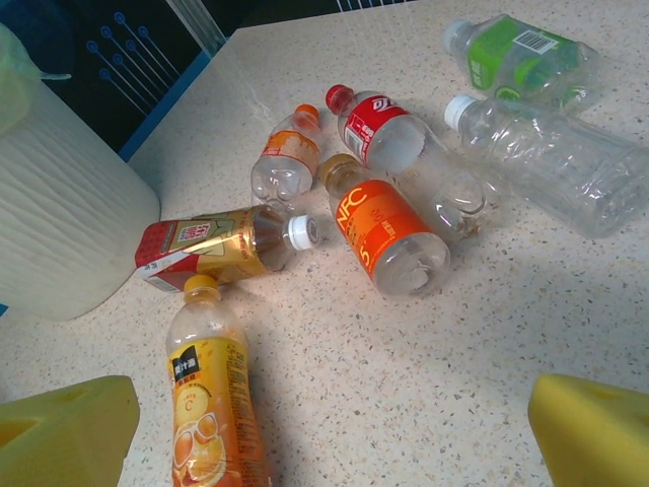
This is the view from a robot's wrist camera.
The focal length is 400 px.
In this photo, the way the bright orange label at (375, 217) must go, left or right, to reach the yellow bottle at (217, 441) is left.
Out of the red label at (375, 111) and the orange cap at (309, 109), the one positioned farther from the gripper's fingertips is the orange cap.
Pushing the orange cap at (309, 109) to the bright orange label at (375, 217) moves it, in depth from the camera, closer
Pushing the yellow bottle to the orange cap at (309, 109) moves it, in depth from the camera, farther
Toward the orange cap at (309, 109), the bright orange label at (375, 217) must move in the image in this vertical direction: up.
